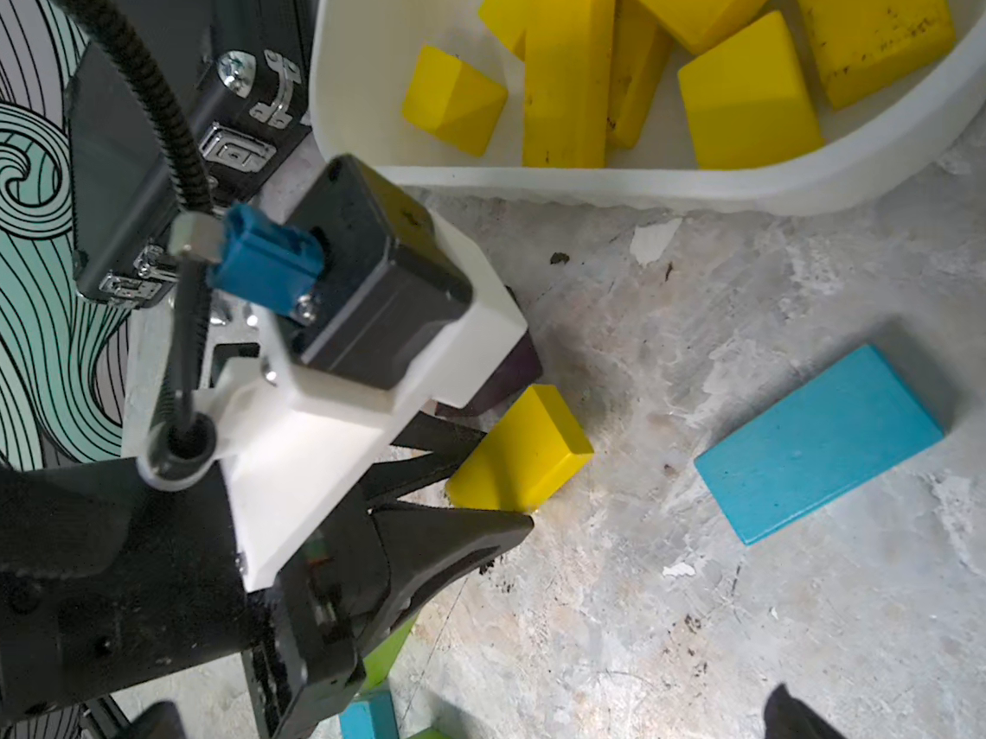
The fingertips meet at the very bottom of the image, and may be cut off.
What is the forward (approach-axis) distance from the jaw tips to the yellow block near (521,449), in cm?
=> approx. 11.9 cm
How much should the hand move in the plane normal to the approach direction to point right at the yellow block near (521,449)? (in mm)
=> right: 21 mm, down: 20 mm
